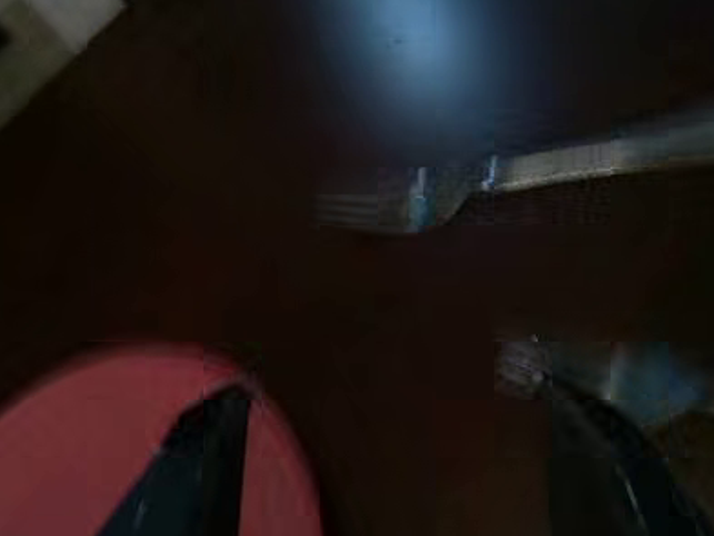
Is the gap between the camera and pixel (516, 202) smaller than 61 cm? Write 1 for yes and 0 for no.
1

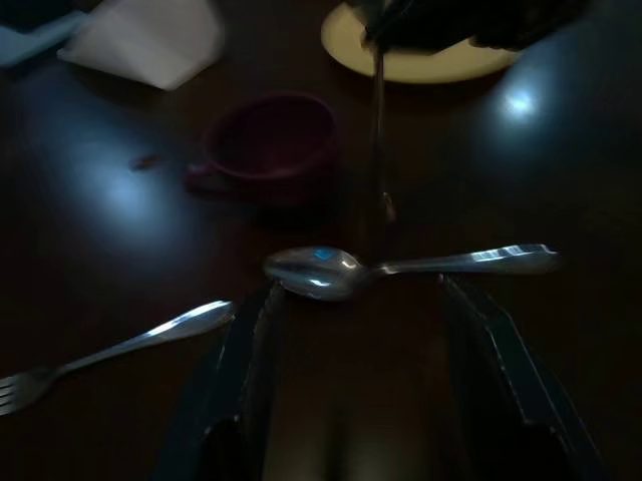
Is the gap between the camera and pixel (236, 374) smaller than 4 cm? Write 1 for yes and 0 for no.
0

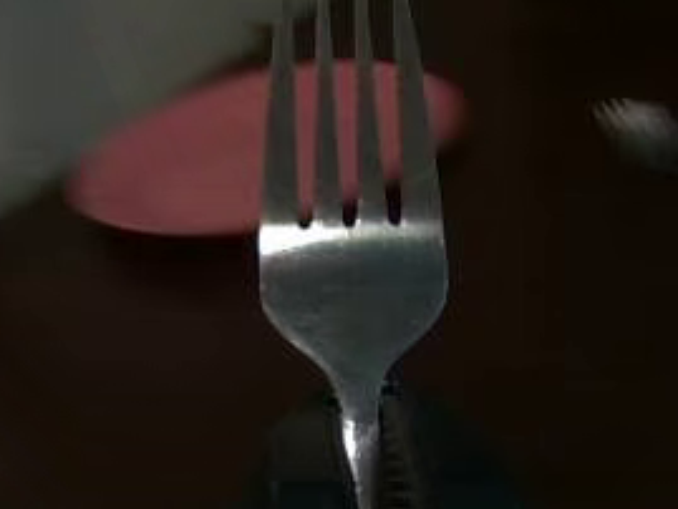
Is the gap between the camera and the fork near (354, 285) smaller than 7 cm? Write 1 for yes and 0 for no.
0

